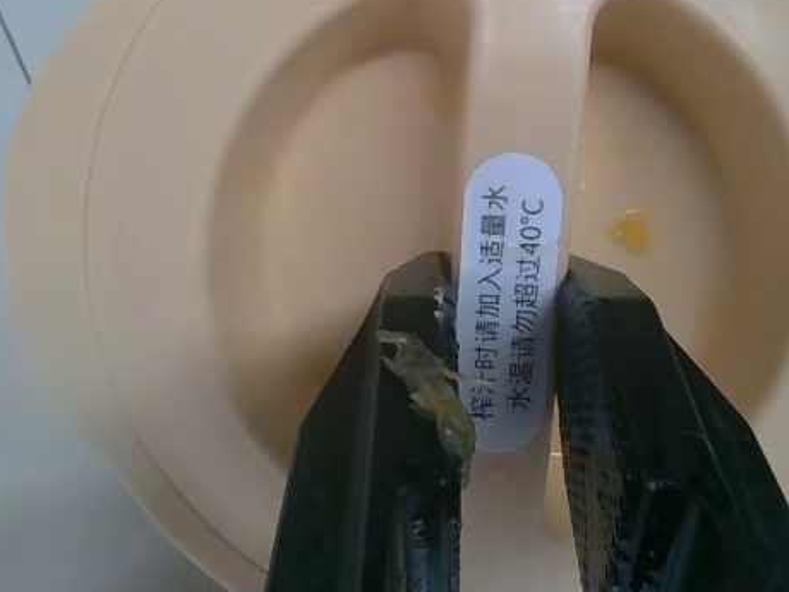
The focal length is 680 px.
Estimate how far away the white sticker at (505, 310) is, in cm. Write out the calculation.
Physical span ≈ 4.2 cm
Opposite edges: (497, 452), (516, 152)
Span in pixels = √((516 - 497)² + (452 - 152)²) = 301 px
Depth = focal length × physical span / span in pixels = 680 × 4.2 / 301 = 9.5 cm
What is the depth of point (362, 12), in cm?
9.8
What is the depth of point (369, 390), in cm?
6.7
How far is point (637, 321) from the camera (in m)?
0.077
